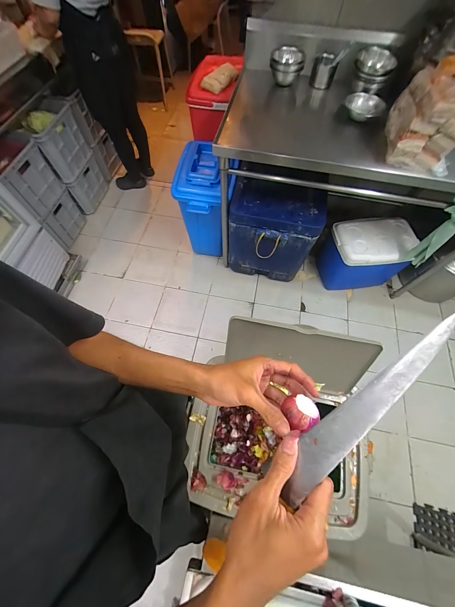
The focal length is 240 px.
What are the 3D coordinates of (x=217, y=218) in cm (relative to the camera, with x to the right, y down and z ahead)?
(-5.2, -45.6, 128.4)

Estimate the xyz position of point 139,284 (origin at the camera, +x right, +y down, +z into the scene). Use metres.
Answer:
(-0.580, -0.123, 1.580)

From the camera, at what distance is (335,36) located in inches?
41.56

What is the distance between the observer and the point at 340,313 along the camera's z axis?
148.9 cm

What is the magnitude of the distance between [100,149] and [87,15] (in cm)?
69.0

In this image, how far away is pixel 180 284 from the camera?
1.59 meters

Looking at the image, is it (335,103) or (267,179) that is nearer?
(267,179)

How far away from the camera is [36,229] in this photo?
1.33m

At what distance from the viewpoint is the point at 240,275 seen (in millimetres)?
1605

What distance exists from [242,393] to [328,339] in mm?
350

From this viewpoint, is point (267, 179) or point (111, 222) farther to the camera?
point (111, 222)

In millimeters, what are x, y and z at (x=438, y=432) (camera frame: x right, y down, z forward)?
(1077, 659, 1222)

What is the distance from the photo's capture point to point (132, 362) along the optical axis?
0.35 m

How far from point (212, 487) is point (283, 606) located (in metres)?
0.25

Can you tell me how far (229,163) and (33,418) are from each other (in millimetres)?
1025

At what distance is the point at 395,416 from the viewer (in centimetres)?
122.9

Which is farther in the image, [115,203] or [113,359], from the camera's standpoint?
[115,203]

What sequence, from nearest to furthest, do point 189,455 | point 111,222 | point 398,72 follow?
1. point 189,455
2. point 398,72
3. point 111,222

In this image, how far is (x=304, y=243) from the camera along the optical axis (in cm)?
121.9

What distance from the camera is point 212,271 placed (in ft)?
5.37

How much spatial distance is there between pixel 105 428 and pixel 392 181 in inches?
46.24

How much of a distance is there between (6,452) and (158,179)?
83.29 inches

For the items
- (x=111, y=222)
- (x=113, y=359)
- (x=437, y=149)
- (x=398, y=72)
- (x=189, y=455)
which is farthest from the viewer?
(x=111, y=222)
